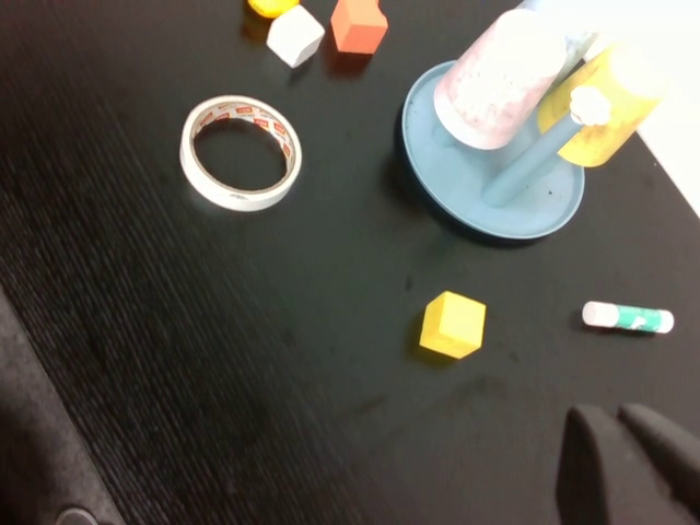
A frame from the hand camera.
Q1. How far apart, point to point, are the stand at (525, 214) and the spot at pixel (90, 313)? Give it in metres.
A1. 0.356 m

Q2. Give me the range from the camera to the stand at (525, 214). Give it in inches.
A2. 22.3 in

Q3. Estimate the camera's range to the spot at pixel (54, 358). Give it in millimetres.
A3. 410 mm

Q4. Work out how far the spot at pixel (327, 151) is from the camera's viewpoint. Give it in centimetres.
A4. 53.3 cm

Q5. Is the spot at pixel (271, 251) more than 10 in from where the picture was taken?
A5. Yes

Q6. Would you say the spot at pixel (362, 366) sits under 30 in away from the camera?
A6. Yes

